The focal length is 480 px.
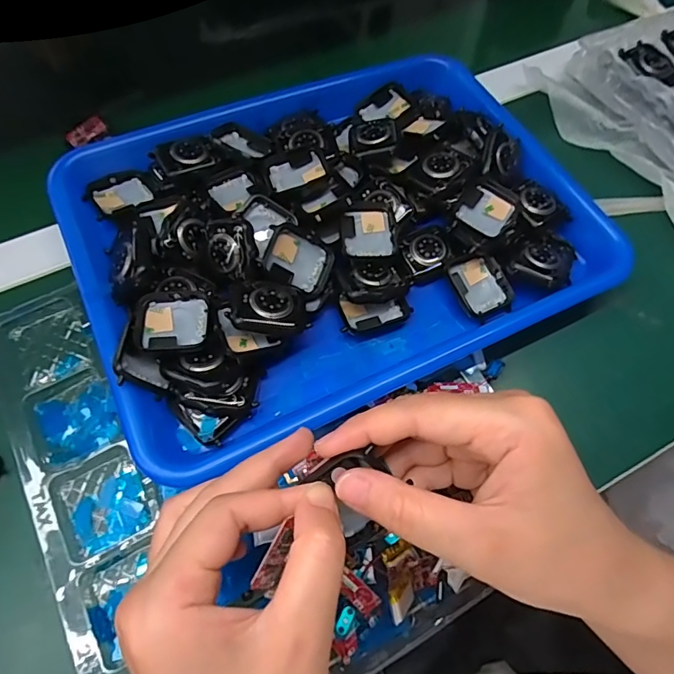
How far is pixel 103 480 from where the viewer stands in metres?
0.274

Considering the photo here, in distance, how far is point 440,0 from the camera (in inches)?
53.64

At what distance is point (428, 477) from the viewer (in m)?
0.216

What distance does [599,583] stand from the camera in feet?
0.553

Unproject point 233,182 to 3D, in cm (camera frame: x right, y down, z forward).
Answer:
(-7.2, -10.8, 33.4)

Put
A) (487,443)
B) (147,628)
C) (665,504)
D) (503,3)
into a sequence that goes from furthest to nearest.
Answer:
(503,3)
(665,504)
(487,443)
(147,628)

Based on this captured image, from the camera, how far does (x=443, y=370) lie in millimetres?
301

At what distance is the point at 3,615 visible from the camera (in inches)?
9.81

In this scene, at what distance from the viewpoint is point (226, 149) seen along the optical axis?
328mm

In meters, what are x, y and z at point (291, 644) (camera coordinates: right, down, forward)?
(-0.014, 0.095, 0.149)

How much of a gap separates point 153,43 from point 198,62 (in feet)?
0.307

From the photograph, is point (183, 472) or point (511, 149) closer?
point (183, 472)

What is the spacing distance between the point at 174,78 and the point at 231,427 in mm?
1041

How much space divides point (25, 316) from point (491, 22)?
0.942m

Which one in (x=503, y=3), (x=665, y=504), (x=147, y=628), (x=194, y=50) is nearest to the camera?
(x=147, y=628)

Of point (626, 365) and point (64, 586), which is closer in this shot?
point (64, 586)

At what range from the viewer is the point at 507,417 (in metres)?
0.172

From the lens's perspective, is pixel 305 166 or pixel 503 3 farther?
pixel 503 3

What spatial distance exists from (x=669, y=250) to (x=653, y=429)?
0.415ft

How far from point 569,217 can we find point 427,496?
0.804 ft

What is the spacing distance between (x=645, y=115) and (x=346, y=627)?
1.341ft

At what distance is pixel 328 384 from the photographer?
0.285 metres

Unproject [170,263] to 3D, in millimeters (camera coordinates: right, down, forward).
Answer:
(-104, -46, 300)
